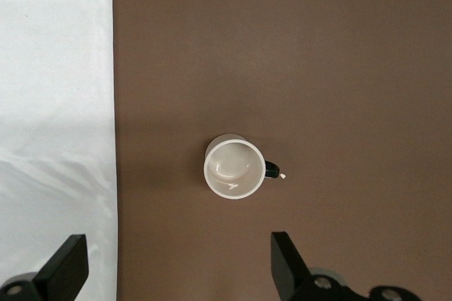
the cup seen at 236,169 along-axis offset from the jaw tips	15.4 inches
lateral correction for the cup seen at 236,169	right
